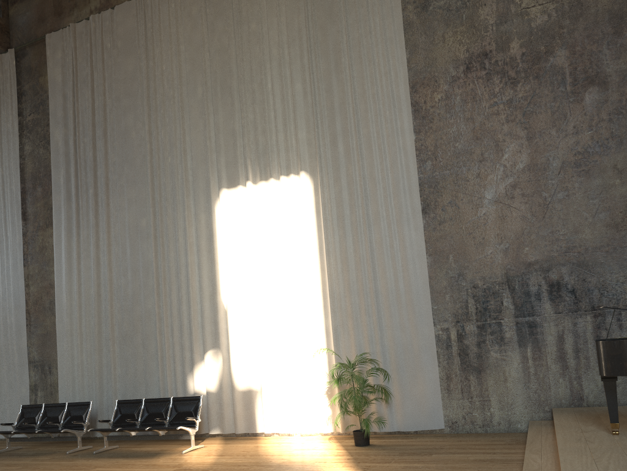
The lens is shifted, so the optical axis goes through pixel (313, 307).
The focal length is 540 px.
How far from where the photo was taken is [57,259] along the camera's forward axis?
1124cm

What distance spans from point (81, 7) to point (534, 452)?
40.3 ft

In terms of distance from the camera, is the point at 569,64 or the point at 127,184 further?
the point at 127,184

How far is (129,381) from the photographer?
10.4m

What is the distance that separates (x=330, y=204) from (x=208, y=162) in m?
2.58

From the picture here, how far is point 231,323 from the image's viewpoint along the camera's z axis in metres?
9.49

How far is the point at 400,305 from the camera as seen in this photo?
27.5 feet

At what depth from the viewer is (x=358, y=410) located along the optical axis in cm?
758

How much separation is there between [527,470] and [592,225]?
13.7 feet

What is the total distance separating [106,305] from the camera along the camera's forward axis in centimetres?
1071

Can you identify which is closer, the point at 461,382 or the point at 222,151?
the point at 461,382

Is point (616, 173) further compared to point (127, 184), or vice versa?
point (127, 184)

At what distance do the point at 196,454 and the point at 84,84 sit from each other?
8098mm

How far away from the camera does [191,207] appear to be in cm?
1005

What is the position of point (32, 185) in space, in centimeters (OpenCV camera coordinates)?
(-621, -271, 1188)

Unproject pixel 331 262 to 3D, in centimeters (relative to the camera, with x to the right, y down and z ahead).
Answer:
(30, -75, 886)

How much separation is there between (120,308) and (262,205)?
3601 millimetres

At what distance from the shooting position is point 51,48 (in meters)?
11.6

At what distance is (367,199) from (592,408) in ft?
14.7

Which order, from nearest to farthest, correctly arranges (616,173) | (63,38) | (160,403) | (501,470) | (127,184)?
(501,470) < (616,173) < (160,403) < (127,184) < (63,38)

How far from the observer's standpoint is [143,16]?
10580 mm

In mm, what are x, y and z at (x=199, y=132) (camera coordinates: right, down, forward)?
(-2122, -3270, 10001)

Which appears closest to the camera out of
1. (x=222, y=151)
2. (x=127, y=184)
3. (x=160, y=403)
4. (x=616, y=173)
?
(x=616, y=173)
